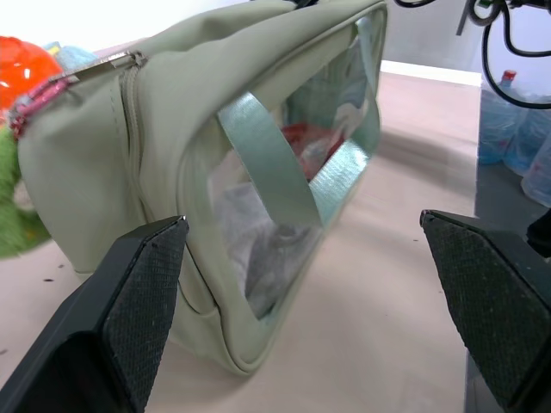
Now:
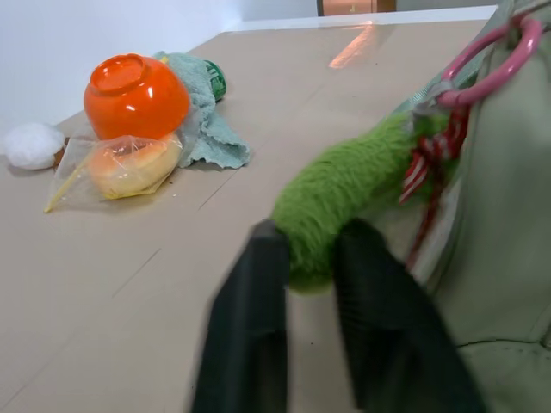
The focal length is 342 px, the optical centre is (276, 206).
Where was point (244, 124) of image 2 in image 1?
hidden
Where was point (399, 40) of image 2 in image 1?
hidden
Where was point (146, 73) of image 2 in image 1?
[23, 57]
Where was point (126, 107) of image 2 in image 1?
[1, 82]
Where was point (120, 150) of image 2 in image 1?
out of view
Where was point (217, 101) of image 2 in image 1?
hidden
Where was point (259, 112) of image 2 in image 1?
hidden
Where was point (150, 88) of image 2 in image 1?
[27, 69]
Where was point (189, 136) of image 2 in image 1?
hidden
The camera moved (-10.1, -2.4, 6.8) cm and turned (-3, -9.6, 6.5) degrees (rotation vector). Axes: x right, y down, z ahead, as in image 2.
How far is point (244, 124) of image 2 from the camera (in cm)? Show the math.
Match in image 1: hidden, so can't triangulate
Estimated depth ≈ 41.0 cm
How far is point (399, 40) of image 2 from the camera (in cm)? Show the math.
Match in image 1: hidden, so can't triangulate
Estimated depth ≈ 54.0 cm
